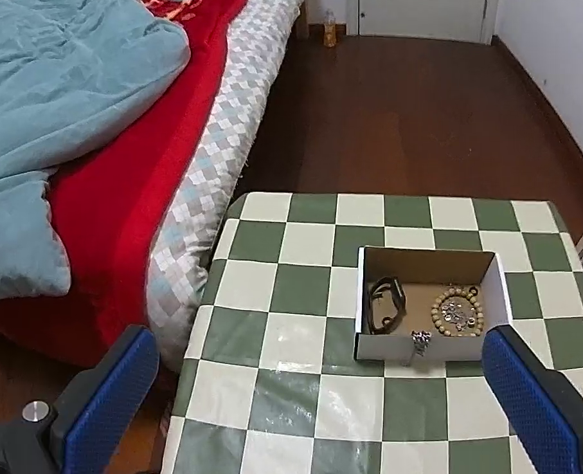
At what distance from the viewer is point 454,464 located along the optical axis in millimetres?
360

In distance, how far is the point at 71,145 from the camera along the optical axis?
63.4cm

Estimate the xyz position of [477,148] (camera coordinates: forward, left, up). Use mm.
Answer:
(1403, -732, 344)

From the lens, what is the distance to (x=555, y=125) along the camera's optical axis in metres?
1.421

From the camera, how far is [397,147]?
1434 mm

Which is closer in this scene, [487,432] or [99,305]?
[487,432]

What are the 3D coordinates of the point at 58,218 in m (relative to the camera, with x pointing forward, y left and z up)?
(0.576, 0.390, 0.025)

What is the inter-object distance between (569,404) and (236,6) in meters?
1.539

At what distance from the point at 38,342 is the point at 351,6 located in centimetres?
229.0

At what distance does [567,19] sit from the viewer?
45.97 inches

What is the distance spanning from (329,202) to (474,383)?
0.361m

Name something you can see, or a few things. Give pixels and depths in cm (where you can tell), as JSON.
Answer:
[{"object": "dark wood floor", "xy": [380, 123], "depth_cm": 154.1}, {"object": "dark strap-like band", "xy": [384, 303]}, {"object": "bed", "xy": [213, 136], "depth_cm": 77.0}, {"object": "small silver trinket", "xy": [421, 340], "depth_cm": 39.5}]

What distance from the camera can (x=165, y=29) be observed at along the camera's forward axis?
92.1 cm

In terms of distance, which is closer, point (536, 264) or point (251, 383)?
point (251, 383)

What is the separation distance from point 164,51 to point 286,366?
763 mm

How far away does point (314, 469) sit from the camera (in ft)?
1.241

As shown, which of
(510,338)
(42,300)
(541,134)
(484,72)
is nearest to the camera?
(510,338)

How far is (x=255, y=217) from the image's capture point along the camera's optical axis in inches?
24.86
